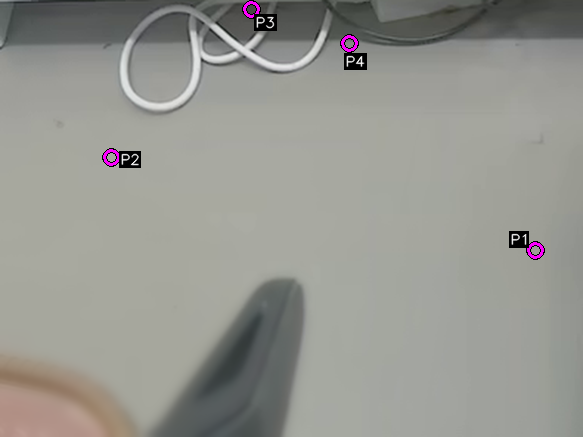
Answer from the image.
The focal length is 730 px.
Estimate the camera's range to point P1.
20.2 in
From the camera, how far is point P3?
30.3 in
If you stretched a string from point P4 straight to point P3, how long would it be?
4.5 in
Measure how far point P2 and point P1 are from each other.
14.4 in
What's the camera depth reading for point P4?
28.2 in
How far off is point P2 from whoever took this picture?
26.0 in
